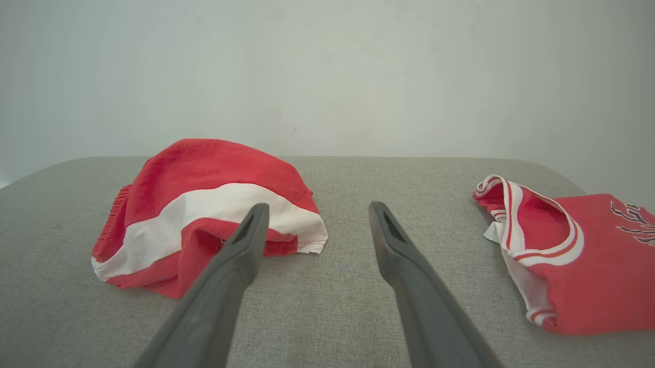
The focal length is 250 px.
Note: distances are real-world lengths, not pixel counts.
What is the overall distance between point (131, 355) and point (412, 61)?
0.638 metres

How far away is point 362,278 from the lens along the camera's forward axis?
0.741 feet

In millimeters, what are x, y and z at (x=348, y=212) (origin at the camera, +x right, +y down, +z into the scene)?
(25, 12, 303)

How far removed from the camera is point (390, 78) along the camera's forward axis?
551mm

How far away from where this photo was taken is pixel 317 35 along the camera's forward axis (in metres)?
0.522

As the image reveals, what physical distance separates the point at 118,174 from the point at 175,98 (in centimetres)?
29.7

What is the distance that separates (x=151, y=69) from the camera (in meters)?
0.590

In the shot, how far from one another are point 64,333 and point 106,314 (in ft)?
0.108

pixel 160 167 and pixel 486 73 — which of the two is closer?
pixel 160 167

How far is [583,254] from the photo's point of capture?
20.4 cm

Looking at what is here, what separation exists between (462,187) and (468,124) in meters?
0.320

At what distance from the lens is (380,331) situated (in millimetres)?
189

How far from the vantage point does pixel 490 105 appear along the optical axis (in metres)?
0.557

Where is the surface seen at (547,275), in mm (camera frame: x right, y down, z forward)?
(160, 54, 175)

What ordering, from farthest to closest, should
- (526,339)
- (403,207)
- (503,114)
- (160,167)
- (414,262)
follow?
(503,114), (403,207), (160,167), (526,339), (414,262)

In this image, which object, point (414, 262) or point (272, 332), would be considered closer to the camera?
point (414, 262)

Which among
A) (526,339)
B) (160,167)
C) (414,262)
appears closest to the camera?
(414,262)

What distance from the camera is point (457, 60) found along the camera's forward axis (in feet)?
1.700

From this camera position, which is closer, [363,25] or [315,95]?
[363,25]

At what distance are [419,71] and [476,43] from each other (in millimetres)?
120

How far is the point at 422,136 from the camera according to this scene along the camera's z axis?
61.0cm

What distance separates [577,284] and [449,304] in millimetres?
199

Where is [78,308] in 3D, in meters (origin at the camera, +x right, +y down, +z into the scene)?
(-0.224, 0.096, 0.211)
